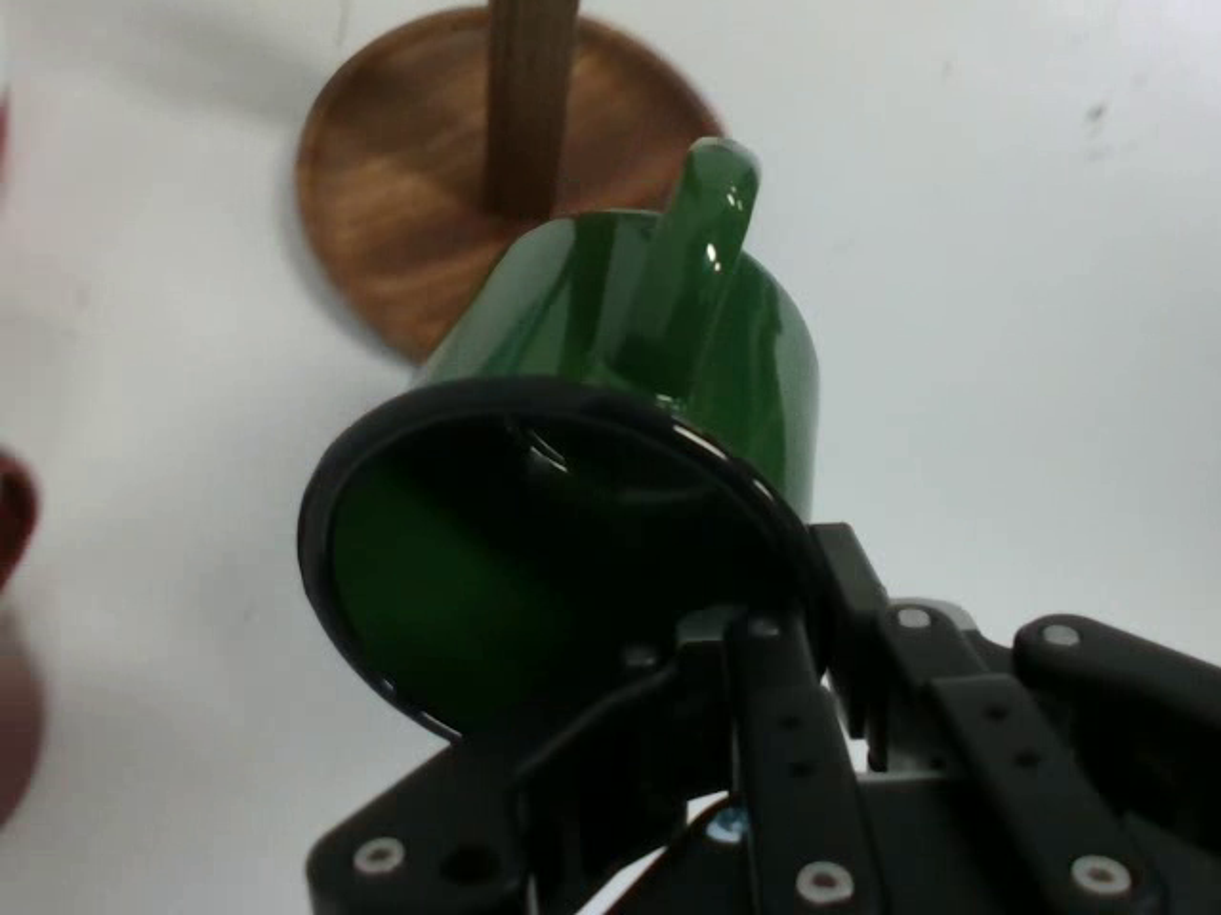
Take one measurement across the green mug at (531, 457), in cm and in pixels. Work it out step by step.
Physical span ≈ 10.1 cm
Opposite edges: (298, 546), (814, 351)
Span in the image = √((814 − 298)² + (546 − 351)²) = 552 px
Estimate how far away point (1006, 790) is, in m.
0.104
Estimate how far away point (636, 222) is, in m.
0.204
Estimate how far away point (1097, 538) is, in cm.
38.5
